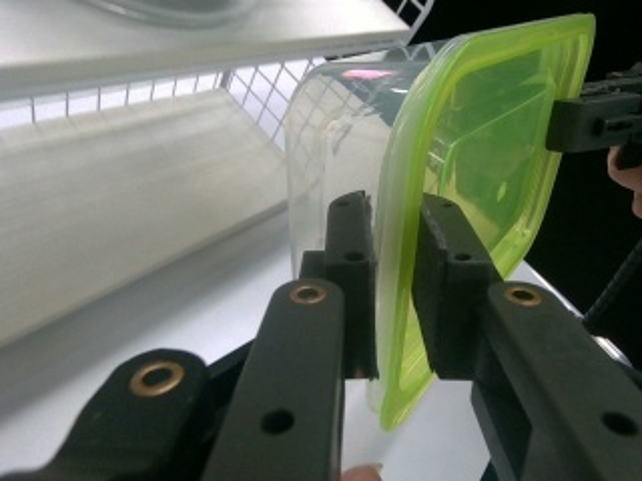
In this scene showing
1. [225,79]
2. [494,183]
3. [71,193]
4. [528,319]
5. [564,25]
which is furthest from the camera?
[225,79]

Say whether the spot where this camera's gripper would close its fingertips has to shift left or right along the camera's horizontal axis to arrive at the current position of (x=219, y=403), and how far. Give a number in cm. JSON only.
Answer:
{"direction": "left", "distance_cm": 3.0}

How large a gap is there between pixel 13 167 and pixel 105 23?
21.1cm

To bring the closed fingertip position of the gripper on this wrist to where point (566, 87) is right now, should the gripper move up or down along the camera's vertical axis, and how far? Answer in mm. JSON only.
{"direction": "up", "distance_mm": 64}

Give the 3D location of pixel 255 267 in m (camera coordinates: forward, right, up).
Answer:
(0.390, -0.056, -0.024)

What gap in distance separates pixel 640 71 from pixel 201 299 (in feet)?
1.071

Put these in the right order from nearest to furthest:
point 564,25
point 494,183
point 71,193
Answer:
point 564,25 → point 494,183 → point 71,193

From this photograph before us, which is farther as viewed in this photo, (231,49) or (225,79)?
(225,79)

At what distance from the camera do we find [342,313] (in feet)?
0.235

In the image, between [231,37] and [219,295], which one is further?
[219,295]

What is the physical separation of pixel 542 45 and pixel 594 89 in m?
0.064

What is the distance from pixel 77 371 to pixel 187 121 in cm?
24.8

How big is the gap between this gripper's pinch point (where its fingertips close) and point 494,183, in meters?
0.117

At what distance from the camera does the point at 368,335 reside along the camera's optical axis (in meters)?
0.087

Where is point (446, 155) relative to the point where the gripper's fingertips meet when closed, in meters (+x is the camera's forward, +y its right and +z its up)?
(0.068, 0.037, 0.030)

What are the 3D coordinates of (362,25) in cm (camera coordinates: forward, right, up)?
(28.2, 2.7, 14.1)

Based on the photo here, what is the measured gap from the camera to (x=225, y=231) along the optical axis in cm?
38.4

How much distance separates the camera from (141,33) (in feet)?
0.604

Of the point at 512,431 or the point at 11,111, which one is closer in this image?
the point at 512,431

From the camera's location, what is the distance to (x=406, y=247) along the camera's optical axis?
0.332 ft

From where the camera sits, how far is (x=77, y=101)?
0.394 meters

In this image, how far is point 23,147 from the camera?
0.347m

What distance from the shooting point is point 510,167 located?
0.198 metres

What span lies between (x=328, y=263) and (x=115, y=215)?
0.307 meters

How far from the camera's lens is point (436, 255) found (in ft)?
0.284

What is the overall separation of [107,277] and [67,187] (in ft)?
0.268

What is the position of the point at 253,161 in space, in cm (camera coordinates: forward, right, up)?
(44.3, -6.6, 7.9)
